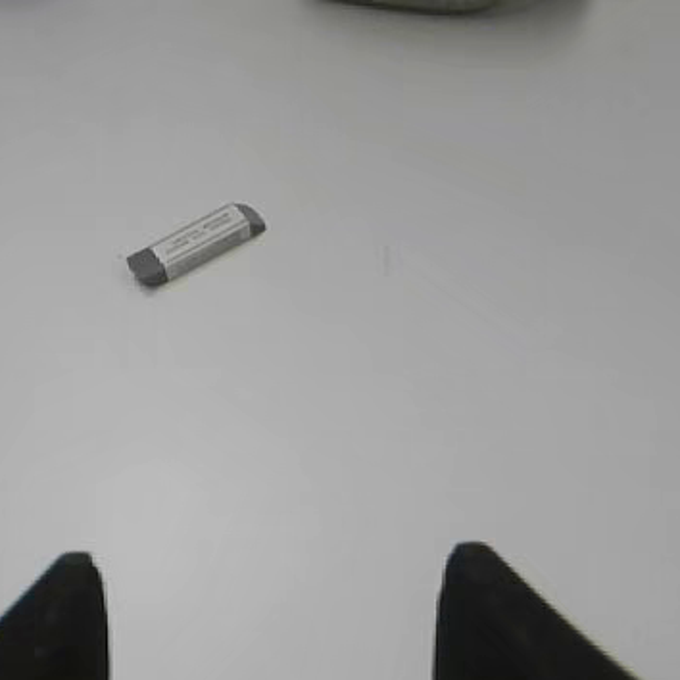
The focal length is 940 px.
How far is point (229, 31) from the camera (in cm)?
48.8
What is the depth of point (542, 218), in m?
0.42
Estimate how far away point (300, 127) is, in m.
0.45
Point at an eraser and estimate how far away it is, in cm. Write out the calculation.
Position in the image: (231, 225)
Edges: (136, 275), (255, 213)
Size in the image = sqrt((255 - 136)^2 + (275 - 213)^2) = 134 px
True size ≈ 6.0 cm
Depth = focal length * true size / size in the image = 940 * 6.0 / 134 = 42.1 cm
